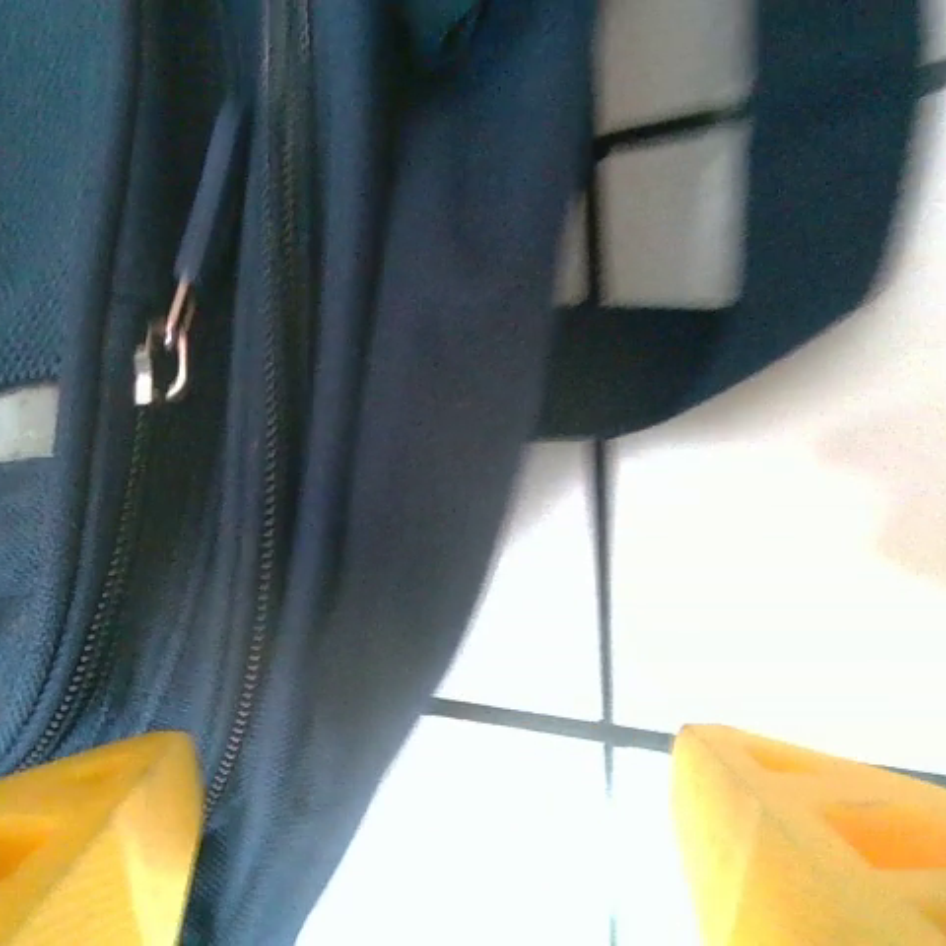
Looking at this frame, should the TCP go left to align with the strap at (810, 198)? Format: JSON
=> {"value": false}
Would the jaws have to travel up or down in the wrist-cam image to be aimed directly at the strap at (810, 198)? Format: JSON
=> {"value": "up"}
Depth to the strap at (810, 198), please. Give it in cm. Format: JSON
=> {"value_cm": 11.0}
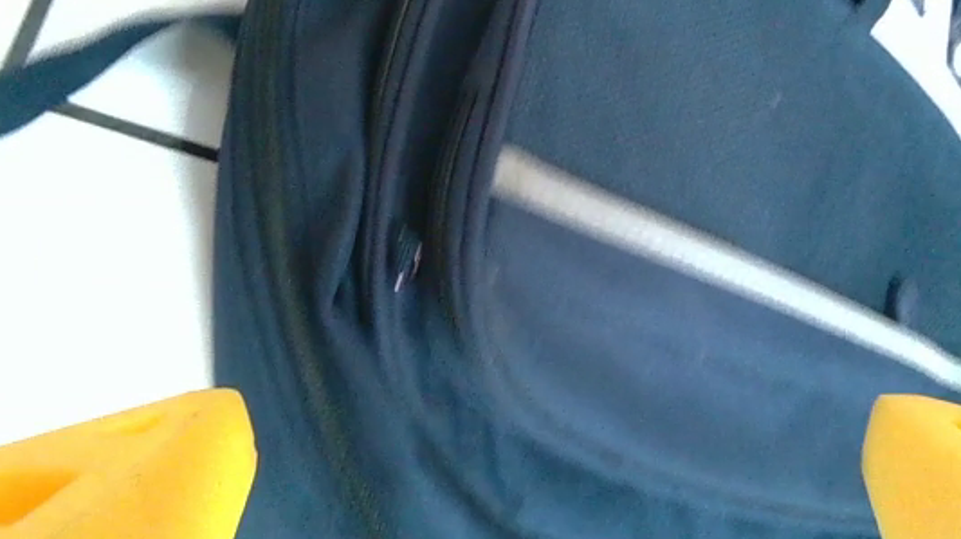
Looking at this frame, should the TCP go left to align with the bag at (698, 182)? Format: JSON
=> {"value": false}
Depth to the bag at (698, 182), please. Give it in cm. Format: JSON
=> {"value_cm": 20.8}
